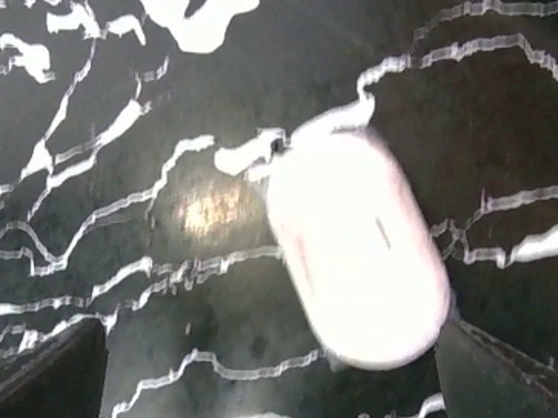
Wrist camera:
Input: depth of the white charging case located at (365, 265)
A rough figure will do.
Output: Estimated at 16 centimeters.
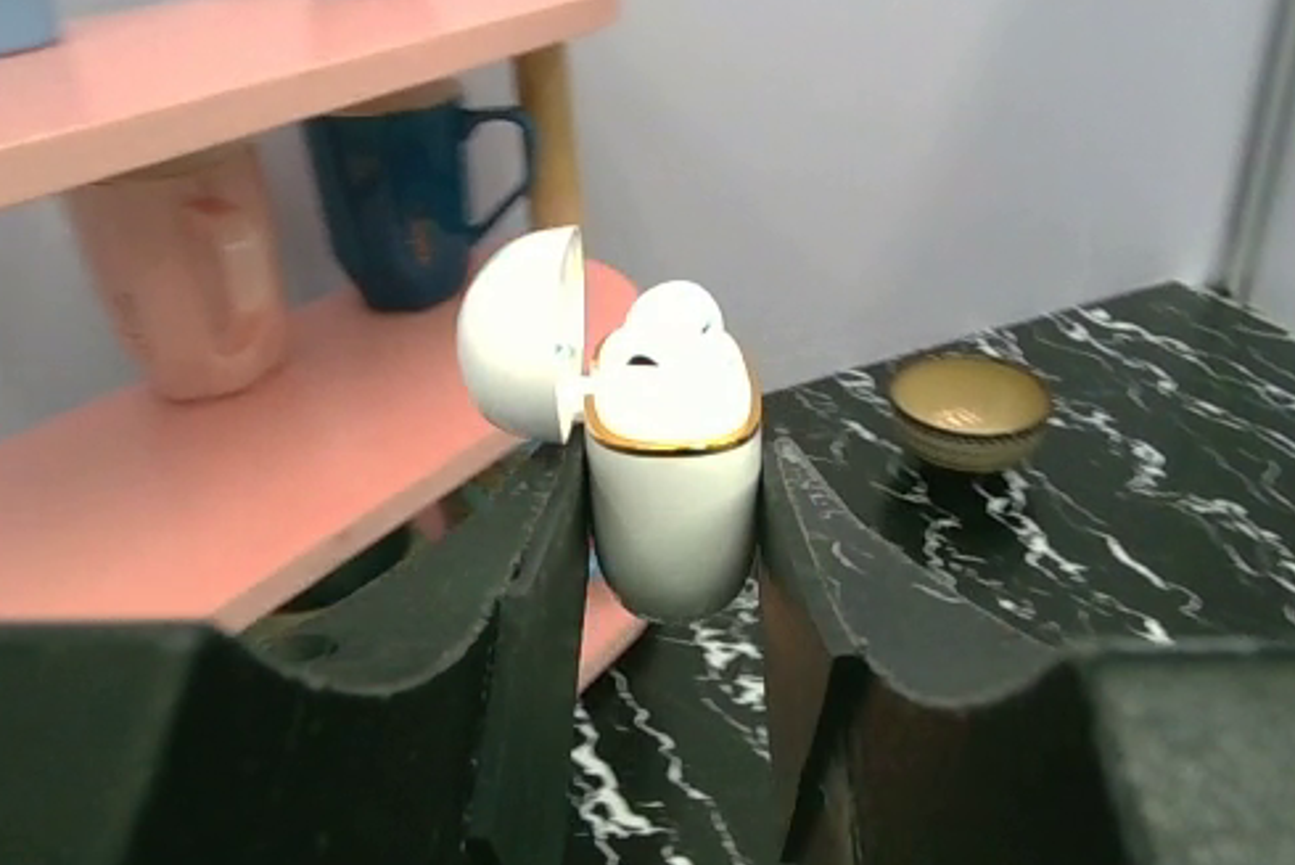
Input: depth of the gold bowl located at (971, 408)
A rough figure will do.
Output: Estimated at 74 centimeters.
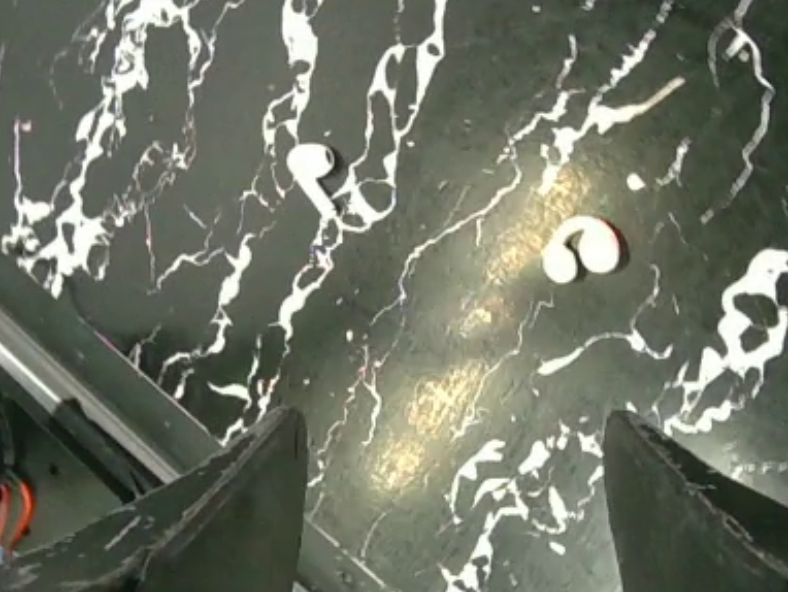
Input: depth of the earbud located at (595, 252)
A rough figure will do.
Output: Estimated at 29 centimeters.
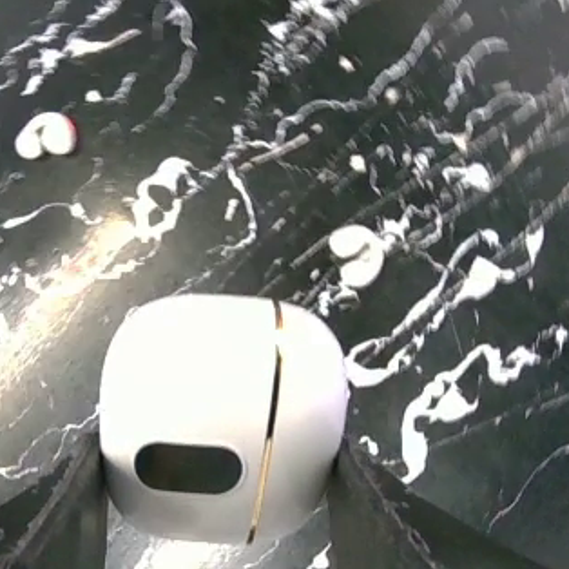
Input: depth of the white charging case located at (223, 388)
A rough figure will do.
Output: Estimated at 12 centimeters.
